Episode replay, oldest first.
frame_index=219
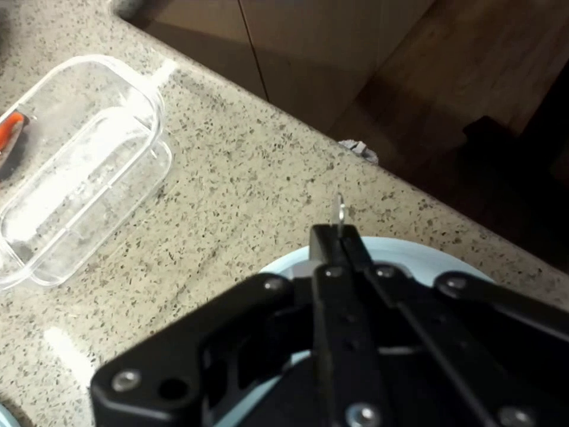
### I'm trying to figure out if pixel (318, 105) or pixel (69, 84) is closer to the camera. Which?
It's pixel (69, 84).

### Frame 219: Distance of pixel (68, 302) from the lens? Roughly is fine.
Roughly 334 millimeters.

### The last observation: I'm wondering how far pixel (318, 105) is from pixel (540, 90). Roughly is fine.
Best guess: 701 millimeters.

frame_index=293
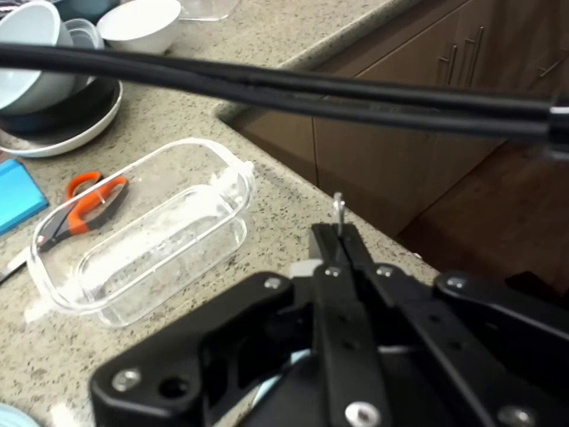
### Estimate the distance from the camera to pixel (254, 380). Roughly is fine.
I'd estimate 115 millimeters.

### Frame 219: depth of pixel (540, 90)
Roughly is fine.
1300 millimeters from the camera.

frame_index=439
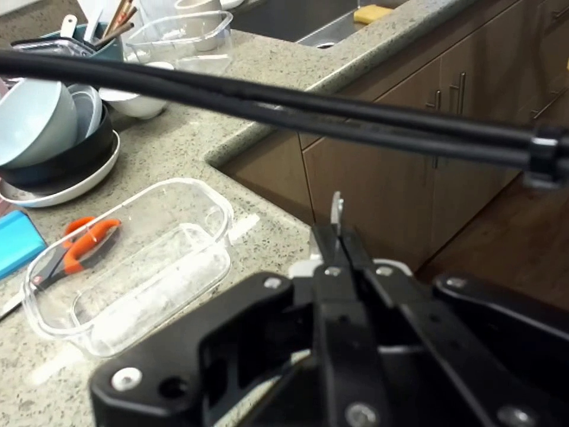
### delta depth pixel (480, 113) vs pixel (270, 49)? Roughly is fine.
Pixel (480, 113) is farther by 326 millimeters.

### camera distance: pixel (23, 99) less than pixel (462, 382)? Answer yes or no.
no

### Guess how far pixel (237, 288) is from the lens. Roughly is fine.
I'd estimate 118 millimeters.

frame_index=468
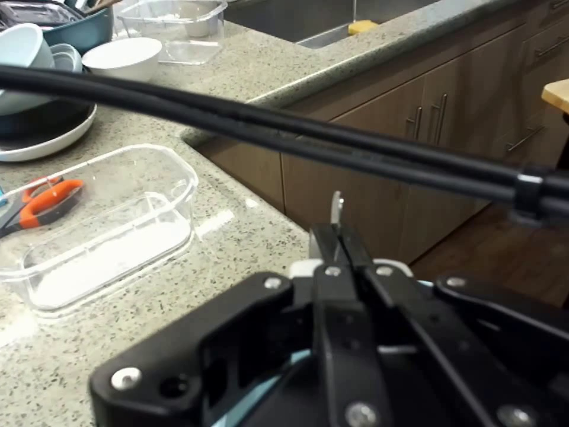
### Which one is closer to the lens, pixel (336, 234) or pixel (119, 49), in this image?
Pixel (336, 234), by the look of it.

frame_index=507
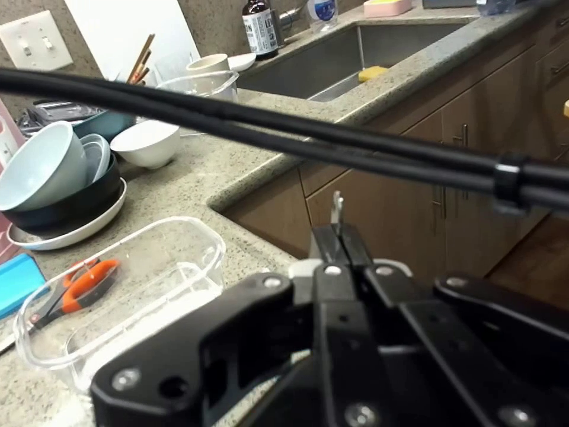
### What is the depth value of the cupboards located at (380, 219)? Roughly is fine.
Roughly 934 millimeters from the viewpoint.

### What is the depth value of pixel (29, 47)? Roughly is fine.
Pixel (29, 47) sits about 914 millimeters away.

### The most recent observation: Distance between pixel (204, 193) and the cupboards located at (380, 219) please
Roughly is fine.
444 millimeters or so.

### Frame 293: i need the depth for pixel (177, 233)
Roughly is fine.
About 426 millimeters.

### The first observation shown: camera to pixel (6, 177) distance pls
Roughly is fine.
Roughly 387 millimeters from the viewpoint.

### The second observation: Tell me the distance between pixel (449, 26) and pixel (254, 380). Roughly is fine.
916 millimeters or so.

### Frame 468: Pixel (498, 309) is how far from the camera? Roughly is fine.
That's 112 millimeters.

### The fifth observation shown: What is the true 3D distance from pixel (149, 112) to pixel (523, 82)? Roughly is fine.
They're about 1249 millimeters apart.

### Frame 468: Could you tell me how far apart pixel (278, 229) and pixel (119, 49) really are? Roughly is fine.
About 473 millimeters.

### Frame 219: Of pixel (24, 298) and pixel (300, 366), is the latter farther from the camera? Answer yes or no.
no

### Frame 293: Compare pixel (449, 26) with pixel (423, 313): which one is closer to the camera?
Pixel (423, 313), by the look of it.

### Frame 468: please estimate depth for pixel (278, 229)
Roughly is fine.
Close to 426 millimeters.

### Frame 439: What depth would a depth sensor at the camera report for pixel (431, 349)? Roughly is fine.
About 90 millimeters.

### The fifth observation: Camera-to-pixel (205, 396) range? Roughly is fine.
It's roughly 91 millimeters from the lens.

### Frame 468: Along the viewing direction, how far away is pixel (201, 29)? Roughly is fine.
The depth is 809 millimeters.

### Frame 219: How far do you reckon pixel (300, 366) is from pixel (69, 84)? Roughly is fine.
Around 422 millimeters.

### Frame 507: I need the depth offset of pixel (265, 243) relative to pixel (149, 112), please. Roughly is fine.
Close to 381 millimeters.

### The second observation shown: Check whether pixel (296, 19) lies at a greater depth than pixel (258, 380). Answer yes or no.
yes

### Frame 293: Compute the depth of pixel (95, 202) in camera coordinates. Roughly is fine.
Its depth is about 446 millimeters.

